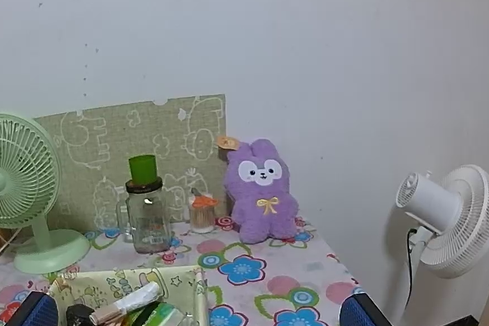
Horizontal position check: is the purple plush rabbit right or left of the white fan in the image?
left
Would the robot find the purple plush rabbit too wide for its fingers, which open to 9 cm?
Yep.
